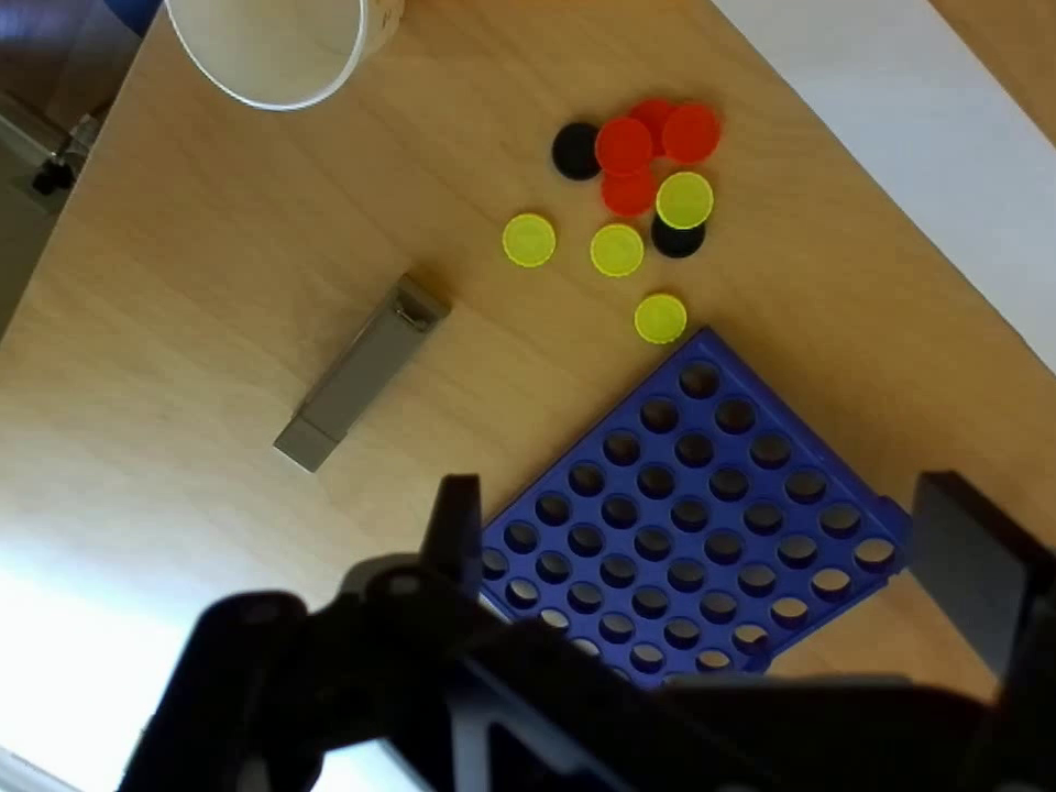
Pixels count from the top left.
### Would the grey-brown stapler make it through a 2 cm-wide passage?
No.

### What is the maximum extent of the grey-brown stapler?
13.8 cm.

